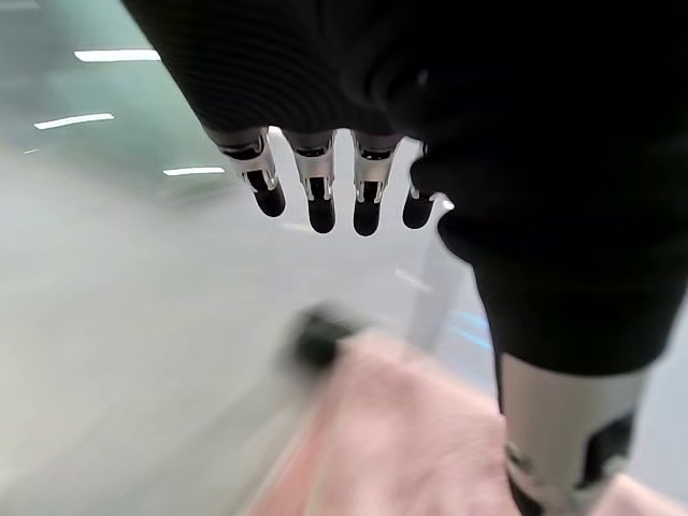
Q1. Distance between the spot at pixel 538,490 and the spot at pixel 274,488 please
In centimetres, please. A rough figure will do. Answer in a sentence.
A1. As the crow flies, the spot at pixel 538,490 to the spot at pixel 274,488 is 24 centimetres.

Q2. Length of the straight line joining the spot at pixel 264,491 and the spot at pixel 344,44? In centimetres, please. A rough figure will do. Answer in a sentence.
A2. The real-world distance between the spot at pixel 264,491 and the spot at pixel 344,44 is approximately 30 centimetres.

Q3. Pick the farther one: the spot at pixel 344,44 or the spot at pixel 274,488. Answer in a sentence.
A3. Comparing how far the spot at pixel 344,44 and the spot at pixel 274,488 are from the camera, the farther is the spot at pixel 274,488.

Q4. What's the length of the vector from the spot at pixel 20,325 to the spot at pixel 541,476? In centimetres, please. A rough figure will do. Answer in a sentence.
A4. Measured point to point, the spot at pixel 20,325 and the spot at pixel 541,476 are 39 centimetres apart.

Q5. Less than 16 centimetres from the camera: is that where the spot at pixel 20,325 is? Write 1 for yes and 0 for no.
A5. 0

Q6. Which object has the greater depth, the spot at pixel 425,215 or the spot at pixel 538,490? Answer in a sentence.
A6. Of the spot at pixel 425,215 and the spot at pixel 538,490, the one with the larger depth is the spot at pixel 425,215.

Q7. How far away from the viewer does the spot at pixel 541,476 sit? In centimetres, please. A rough figure will do. Answer in a sentence.
A7. Measured from the camera, the spot at pixel 541,476 is 9 centimetres away.

Q8. How far back from the lens is the spot at pixel 264,491? In centimetres, please. A rough figure will do. Answer in a sentence.
A8. The camera is separated from the spot at pixel 264,491 by 27 centimetres.

